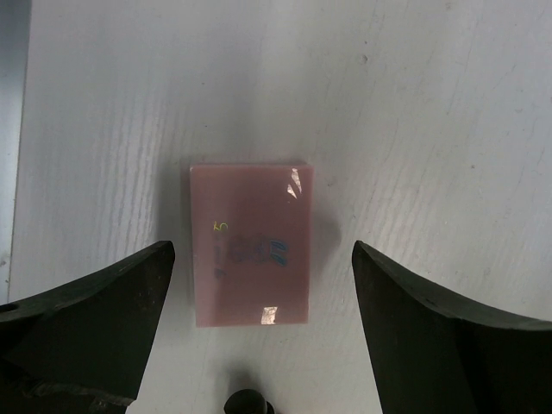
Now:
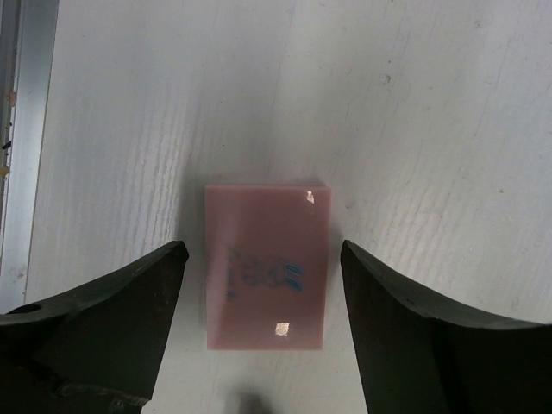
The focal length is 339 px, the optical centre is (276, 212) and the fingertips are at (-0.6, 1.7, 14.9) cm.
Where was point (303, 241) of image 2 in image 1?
[287, 217]
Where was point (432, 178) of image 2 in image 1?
[408, 156]
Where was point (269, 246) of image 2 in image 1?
[254, 223]
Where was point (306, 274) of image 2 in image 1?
[291, 250]
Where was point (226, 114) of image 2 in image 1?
[208, 95]
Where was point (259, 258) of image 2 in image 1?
[245, 235]
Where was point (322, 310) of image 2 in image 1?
[307, 285]
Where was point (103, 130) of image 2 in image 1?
[85, 113]
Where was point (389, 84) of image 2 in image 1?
[366, 65]
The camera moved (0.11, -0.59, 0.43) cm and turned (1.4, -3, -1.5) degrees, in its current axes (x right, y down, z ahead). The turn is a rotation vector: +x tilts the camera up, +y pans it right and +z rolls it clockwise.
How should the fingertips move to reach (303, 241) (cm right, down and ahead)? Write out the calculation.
Match in image 1: (287, 217)
Lens distortion: small
Without the rotation = (287, 217) rotated by (-1.4, 3, 1.5) degrees = (305, 226)
Shift in y = 226 − 241 = -15 px
Pixels from centre = 226 − 212 = 14 px
Depth = (focal length × move down − pixels from centre × move ahead) ÷ shift = (339 × (-0.59) − 14 × 0.43) ÷ (-15) = (-200.01 − 6.02) ÷ (-15) = -206.03 ÷ (-15) = 13.7 cm
Right of the camera = (x − centre x) × depth ÷ focal length = (303 − 276) × 13.7 ÷ 339 = 1.1 cm
Down from the camera = (y − centre y) × depth ÷ focal length = (241 − 212) × 13.7 ÷ 339 = 1.2 cm
Offset = (right, down, depth) − fingertips = (1.1, 1.2, 13.7) − (-0.6, 1.7, 14.9) = (1.7, -0.5, -1.2) cm
If I closed now, would that point be between the fingertips? maybe
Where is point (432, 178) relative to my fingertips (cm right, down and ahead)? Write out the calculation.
Match in image 1: (408, 156)
Lens distortion: small, but there's too little parallax to triangulate reliably
Estimated depth ≈ 14.7 cm
Right of the camera = (x − centre x) × depth ÷ focal length = (432 − 276) × 14.7 ÷ 339 = 6.8 cm
Down from the camera = (y − centre y) × depth ÷ focal length = (178 − 212) × 14.7 ÷ 339 = -1.5 cm
Offset = (right, down, depth) − fingertips = (6.8, -1.5, 14.7) − (-0.6, 1.7, 14.9) = (7.4, -3.2, -0.2) cm
If I closed now, would that point be between the fingertips? no
